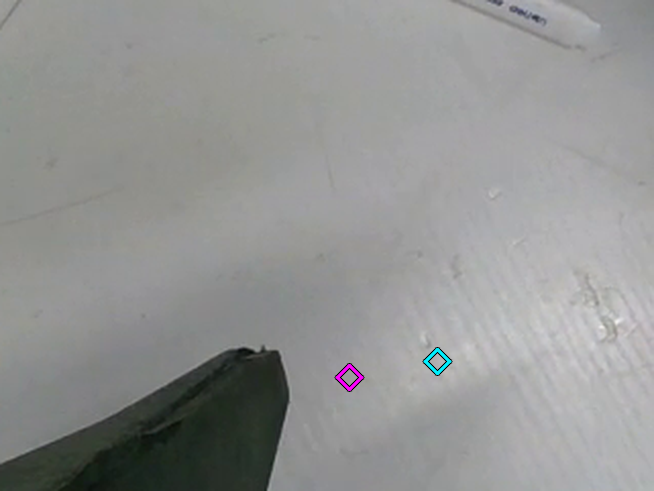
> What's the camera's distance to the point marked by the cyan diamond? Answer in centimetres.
26.6 cm
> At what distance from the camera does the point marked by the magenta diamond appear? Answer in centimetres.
26.6 cm
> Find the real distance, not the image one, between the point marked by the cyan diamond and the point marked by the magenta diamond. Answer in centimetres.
2.6 cm
